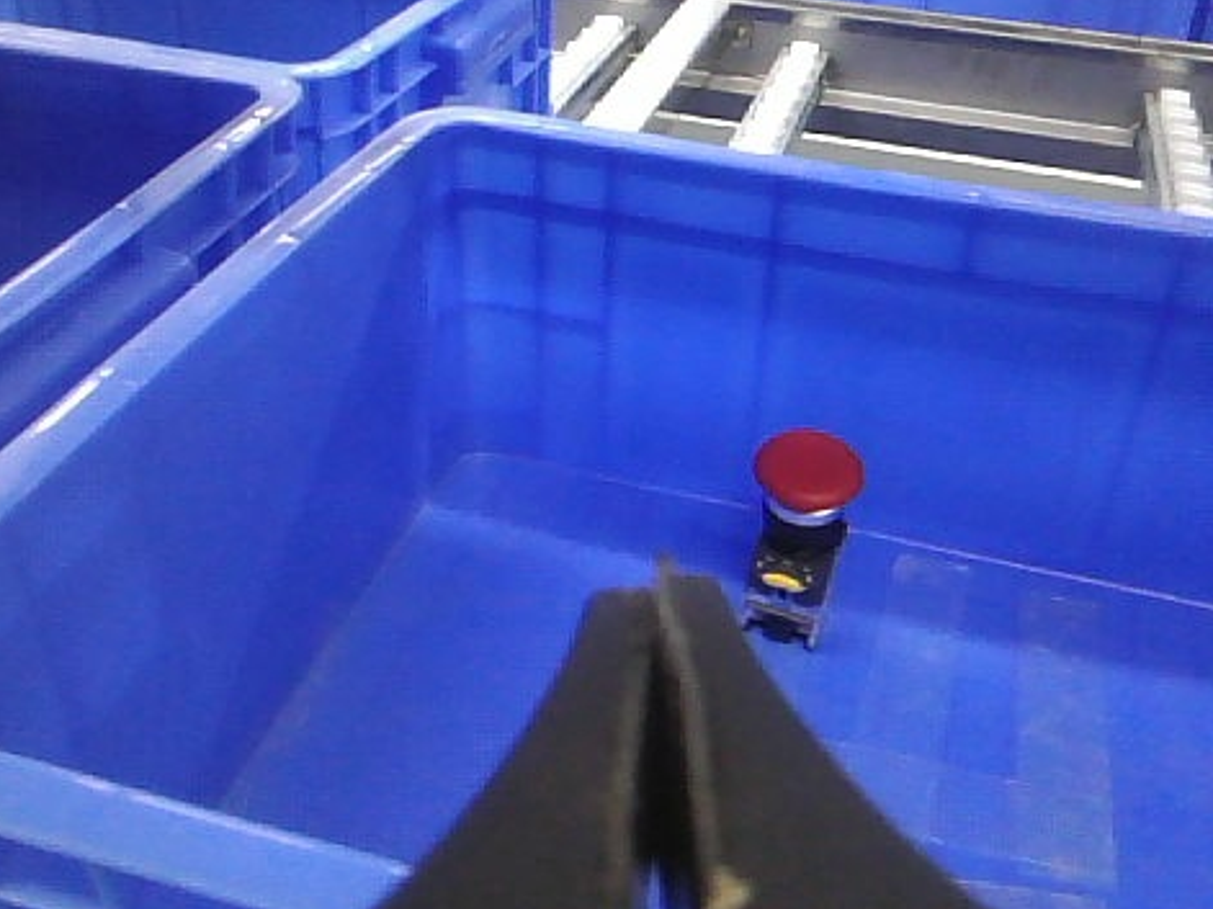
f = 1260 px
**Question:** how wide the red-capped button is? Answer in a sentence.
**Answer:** To grasp the red-capped button, the gripper must open about 0.036 m.

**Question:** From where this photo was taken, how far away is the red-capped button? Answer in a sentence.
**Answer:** The red-capped button has a depth from the camera of 0.419 m.

